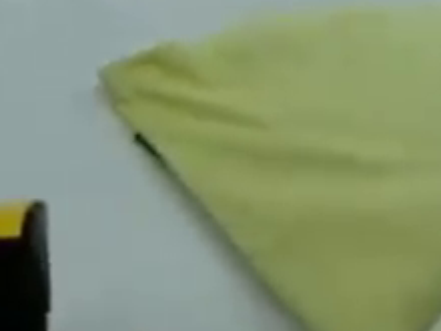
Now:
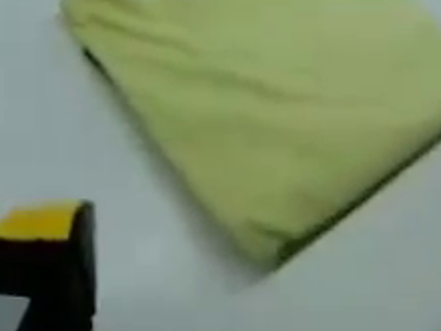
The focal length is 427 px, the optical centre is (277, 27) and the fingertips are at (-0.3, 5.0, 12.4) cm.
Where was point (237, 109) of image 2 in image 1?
[319, 193]
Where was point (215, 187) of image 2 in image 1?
[322, 305]
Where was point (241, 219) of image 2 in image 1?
out of view
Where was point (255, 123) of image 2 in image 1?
[347, 212]
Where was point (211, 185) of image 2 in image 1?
[316, 302]
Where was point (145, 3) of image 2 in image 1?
[195, 64]
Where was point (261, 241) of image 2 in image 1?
out of view
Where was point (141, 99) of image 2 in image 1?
[210, 194]
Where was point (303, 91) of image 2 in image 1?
[387, 158]
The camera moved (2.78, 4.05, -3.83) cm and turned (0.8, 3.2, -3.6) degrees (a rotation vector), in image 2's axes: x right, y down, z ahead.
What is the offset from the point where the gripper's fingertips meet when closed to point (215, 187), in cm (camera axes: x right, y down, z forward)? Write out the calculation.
Same point in image 1: (322, 305)
Lens distortion: too large to triangulate
Depth by eye ≈ 18.2 cm
Right of the camera ≈ -2.8 cm
Down from the camera ≈ 7.2 cm
Offset = (right, down, depth) − fingertips = (-2.8, 7.2, 18.2) − (-0.3, 5.0, 12.4) = (-2.5, 2.2, 5.8) cm
Would closing now pinch that exact spot? no
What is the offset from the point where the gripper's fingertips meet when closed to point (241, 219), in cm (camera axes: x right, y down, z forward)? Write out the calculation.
Same point in image 1: out of view, so can't triangulate
Depth by eye ≈ 17.1 cm
Right of the camera ≈ -1.6 cm
Down from the camera ≈ 8.3 cm
Offset = (right, down, depth) − fingertips = (-1.6, 8.3, 17.1) − (-0.3, 5.0, 12.4) = (-1.3, 3.3, 4.7) cm
Would closing now pinch that exact spot? no
